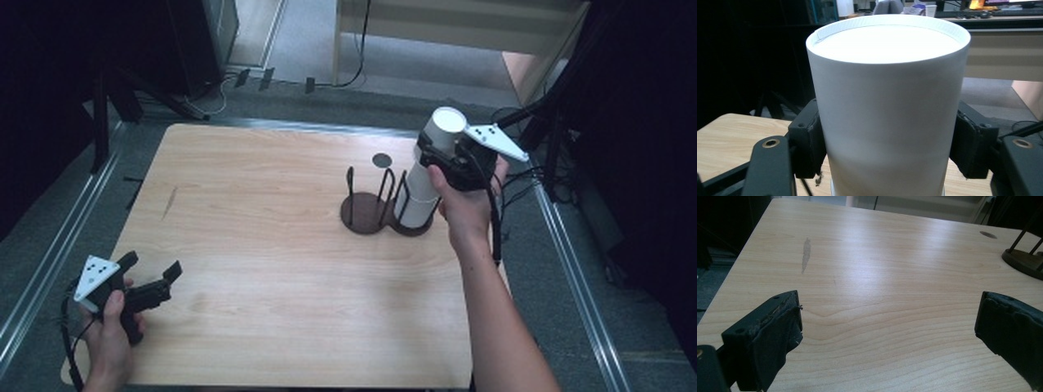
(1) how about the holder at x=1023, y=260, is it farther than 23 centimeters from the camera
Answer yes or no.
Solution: Yes
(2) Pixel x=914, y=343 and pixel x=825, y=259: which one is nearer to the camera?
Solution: Pixel x=914, y=343
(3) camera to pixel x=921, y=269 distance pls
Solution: ~26.2 centimeters
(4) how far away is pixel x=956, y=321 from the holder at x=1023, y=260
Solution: ~26.7 centimeters
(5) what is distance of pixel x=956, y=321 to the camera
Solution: ~18.9 centimeters
